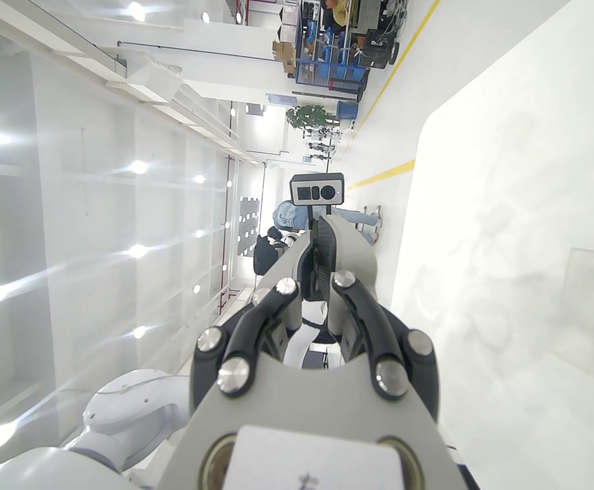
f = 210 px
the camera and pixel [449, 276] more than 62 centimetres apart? No
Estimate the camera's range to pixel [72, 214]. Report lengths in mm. 3296 millimetres
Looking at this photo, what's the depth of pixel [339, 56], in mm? 3961 millimetres
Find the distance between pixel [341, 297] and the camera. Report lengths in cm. 8.5 centimetres
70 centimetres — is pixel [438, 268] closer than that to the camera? Yes
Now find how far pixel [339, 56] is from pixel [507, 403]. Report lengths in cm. 512.3 centimetres
